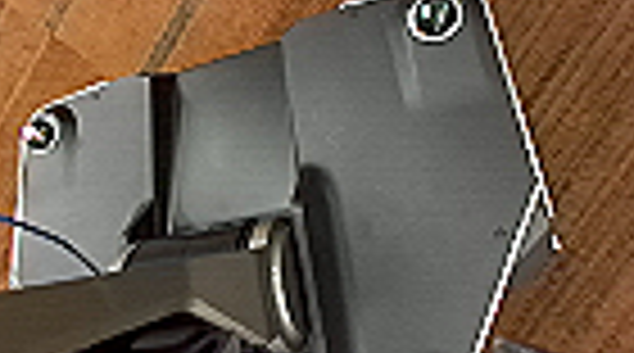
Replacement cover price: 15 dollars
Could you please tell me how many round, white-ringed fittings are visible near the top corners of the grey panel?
Two fittings.
What's the spatial distance between the point at (455, 310) and the wooden floor seen at (618, 83)? (Unit: centimetres)
~47.1 centimeters
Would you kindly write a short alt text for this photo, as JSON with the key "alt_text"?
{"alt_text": "Close-up of an angular dark grey panel with pale edges against a brown wood-grain surface"}
Camera-to-point at (38, 273) range? (Unit: centimetres)
~53.7 centimeters
The wooden floor seen at (618, 83) — depth? (Unit: centimetres)
~60.9 centimeters
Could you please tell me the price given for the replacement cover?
The replacement cover is priced at 15 dollars.
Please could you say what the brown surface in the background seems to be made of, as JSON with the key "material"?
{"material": "wood"}
depth of the point at (74, 205)
(Unit: centimetres)
~53.7 centimeters
